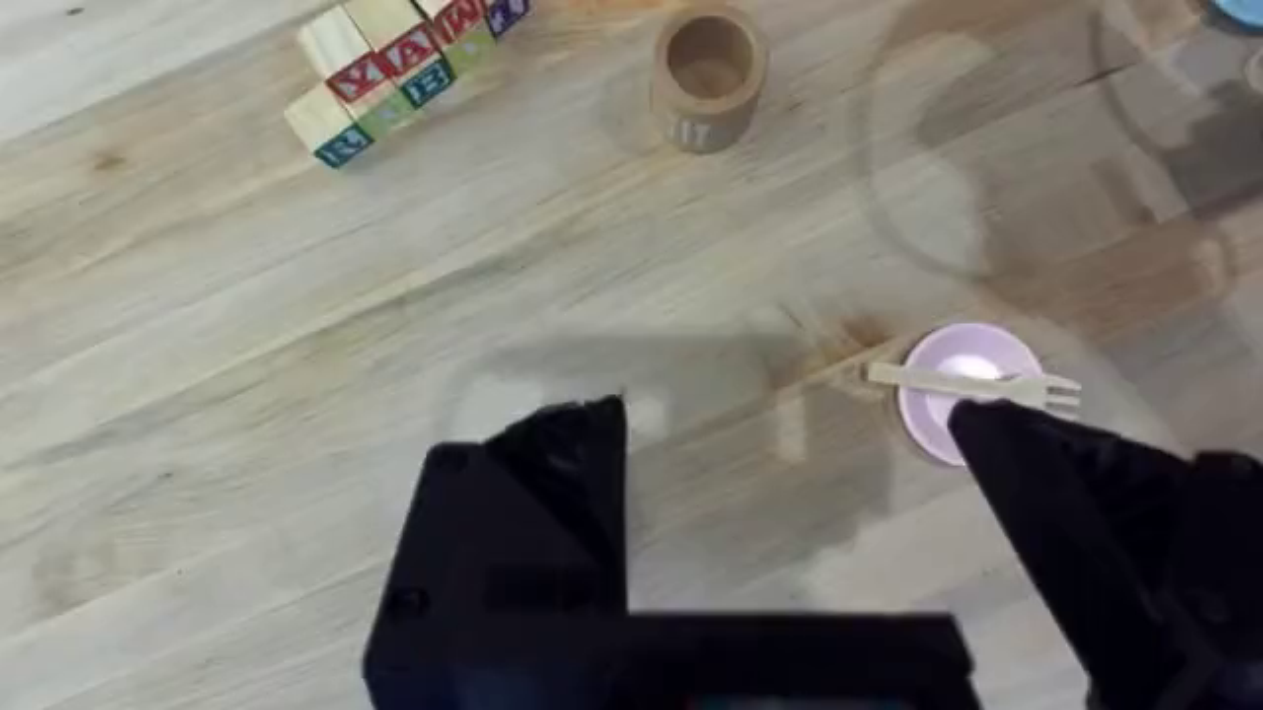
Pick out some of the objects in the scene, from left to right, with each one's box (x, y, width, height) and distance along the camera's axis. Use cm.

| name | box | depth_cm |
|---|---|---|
| wooden letter block | [286, 83, 87, 85] | 39.8 |
| wooden letter block | [298, 6, 91, 97] | 36.8 |
| wooden letter block | [345, 81, 71, 59] | 40.6 |
| wooden letter block | [345, 0, 109, 108] | 37.8 |
| wooden letter block | [444, 20, 51, 57] | 41.1 |
| wooden cup | [651, 2, 119, 152] | 39.7 |
| wooden fork | [866, 363, 215, 57] | 40.2 |
| pink bowl | [898, 323, 144, 144] | 39.9 |

